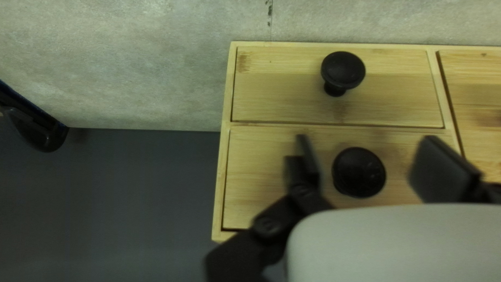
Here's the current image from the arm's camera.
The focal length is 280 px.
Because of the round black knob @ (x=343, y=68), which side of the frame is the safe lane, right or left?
left
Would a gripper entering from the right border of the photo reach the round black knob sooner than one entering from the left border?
yes
